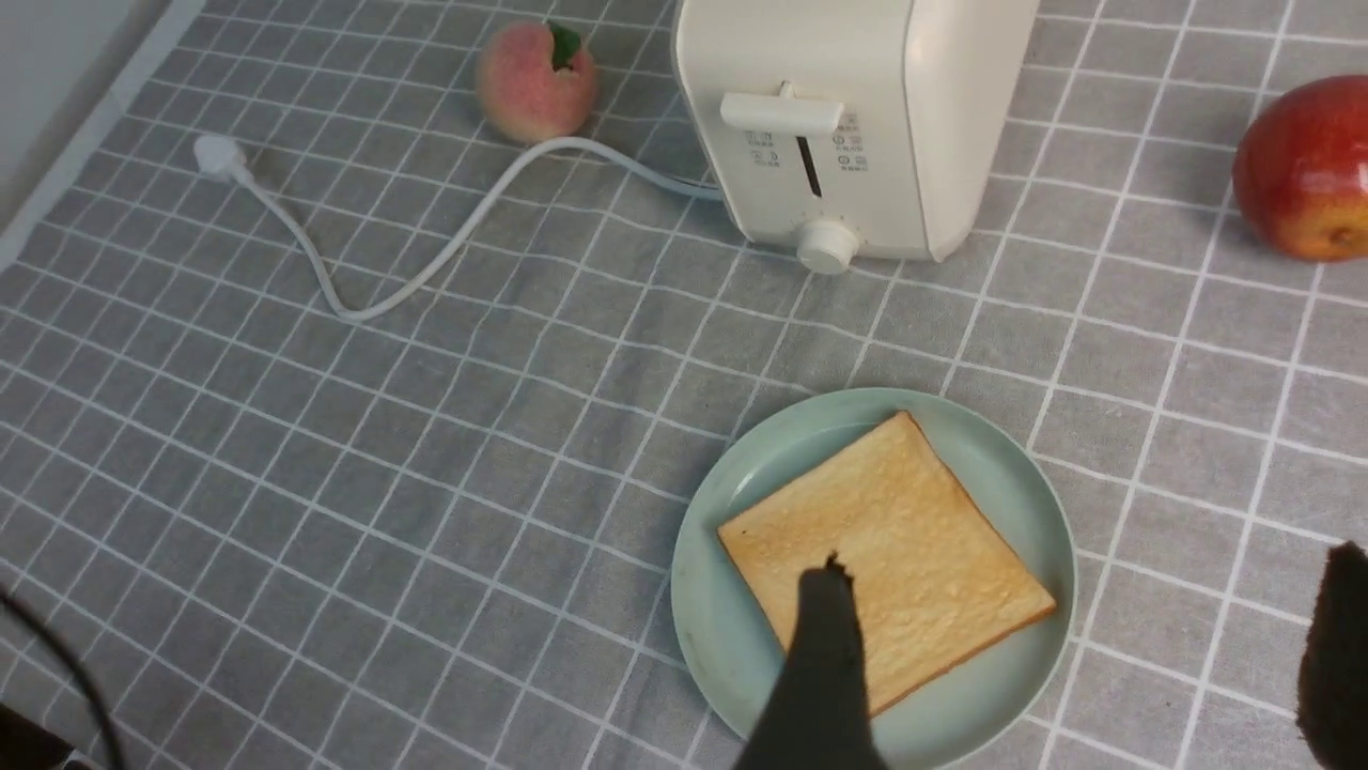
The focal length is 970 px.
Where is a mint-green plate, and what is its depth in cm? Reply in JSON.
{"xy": [947, 720], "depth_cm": 42.2}
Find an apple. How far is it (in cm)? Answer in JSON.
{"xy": [1299, 174], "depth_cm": 41.9}
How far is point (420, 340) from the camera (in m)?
0.632
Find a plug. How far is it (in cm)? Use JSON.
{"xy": [220, 158], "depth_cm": 73.2}
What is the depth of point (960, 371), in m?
0.499
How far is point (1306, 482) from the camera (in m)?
0.423
